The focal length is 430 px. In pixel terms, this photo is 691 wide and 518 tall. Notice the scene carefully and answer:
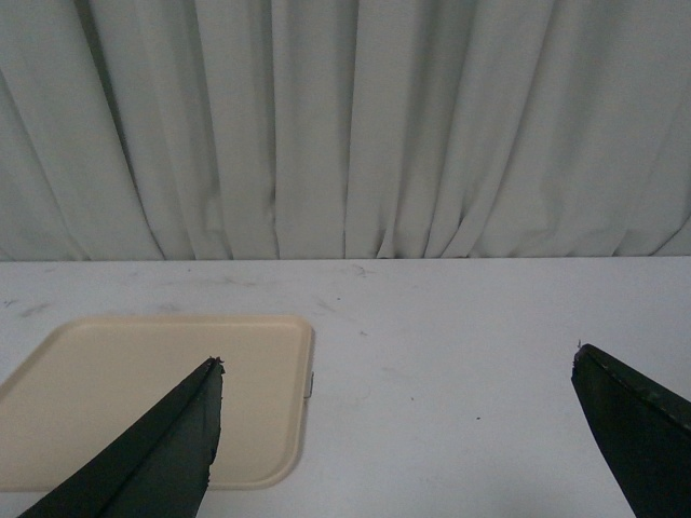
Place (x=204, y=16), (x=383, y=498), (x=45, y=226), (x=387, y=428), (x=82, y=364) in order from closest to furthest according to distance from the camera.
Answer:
1. (x=383, y=498)
2. (x=387, y=428)
3. (x=204, y=16)
4. (x=82, y=364)
5. (x=45, y=226)

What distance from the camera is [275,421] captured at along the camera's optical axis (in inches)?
16.17

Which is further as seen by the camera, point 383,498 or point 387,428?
point 387,428

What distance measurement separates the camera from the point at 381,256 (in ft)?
2.189

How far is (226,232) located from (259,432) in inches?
12.62

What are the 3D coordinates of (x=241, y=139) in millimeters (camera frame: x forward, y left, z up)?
(528, 129, 153)

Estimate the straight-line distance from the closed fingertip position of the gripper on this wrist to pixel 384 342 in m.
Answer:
0.419

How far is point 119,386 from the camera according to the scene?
1.475ft

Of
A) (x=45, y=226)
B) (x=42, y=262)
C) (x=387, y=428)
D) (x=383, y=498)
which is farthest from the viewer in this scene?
(x=42, y=262)

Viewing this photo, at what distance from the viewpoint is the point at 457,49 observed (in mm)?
495

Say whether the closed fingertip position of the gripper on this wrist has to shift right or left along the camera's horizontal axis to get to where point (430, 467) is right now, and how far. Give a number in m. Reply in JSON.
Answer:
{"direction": "right", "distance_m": 0.065}

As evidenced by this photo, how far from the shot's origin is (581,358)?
97 mm

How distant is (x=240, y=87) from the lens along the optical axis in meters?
0.490

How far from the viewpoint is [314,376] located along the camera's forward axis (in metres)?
0.465

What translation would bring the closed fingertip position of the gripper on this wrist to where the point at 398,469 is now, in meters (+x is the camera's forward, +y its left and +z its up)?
(0.266, -0.037, -0.154)

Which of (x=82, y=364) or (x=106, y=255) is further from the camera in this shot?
(x=106, y=255)

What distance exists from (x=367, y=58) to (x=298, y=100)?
9.2cm

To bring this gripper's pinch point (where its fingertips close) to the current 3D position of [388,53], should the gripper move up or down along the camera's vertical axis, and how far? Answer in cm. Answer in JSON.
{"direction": "up", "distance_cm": 25.4}

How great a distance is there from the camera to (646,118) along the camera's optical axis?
1.724 ft

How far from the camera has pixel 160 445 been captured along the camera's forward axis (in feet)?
0.234

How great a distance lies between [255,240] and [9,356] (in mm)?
328

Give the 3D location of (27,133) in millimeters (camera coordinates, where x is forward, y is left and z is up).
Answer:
(543, 406, 167)

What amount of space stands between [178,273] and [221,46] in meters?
0.331

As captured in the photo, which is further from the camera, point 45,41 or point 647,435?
point 45,41

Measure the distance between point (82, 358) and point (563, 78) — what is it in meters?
0.647

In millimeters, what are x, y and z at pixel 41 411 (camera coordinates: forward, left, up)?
(422, 302, -147)

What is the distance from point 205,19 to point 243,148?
14.4 cm
